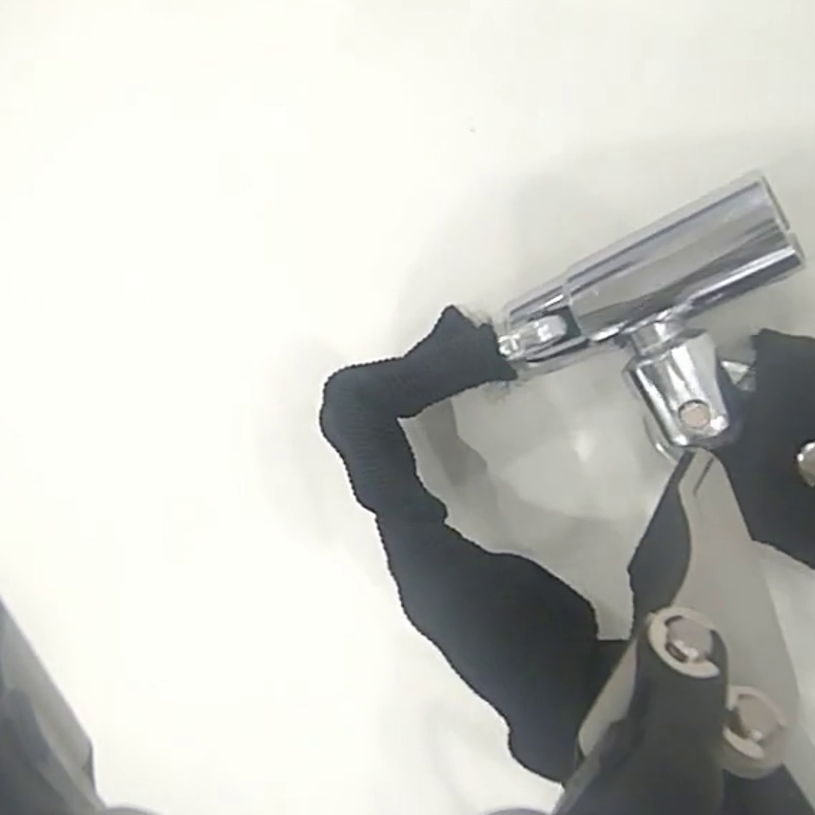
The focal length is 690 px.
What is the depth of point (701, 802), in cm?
6.8
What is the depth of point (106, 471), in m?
0.264
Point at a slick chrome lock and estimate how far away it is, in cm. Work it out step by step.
Location: (638, 298)
Opposite edges: (621, 242), (723, 440)
Apparent size = sqrt((723 - 621)^2 + (440 - 242)^2) = 223 px
Physical size ≈ 3.9 cm
Distance from the camera = focal length * physical size / apparent size = 690 * 3.9 / 223 = 12.1 cm
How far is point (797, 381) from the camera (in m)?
0.112
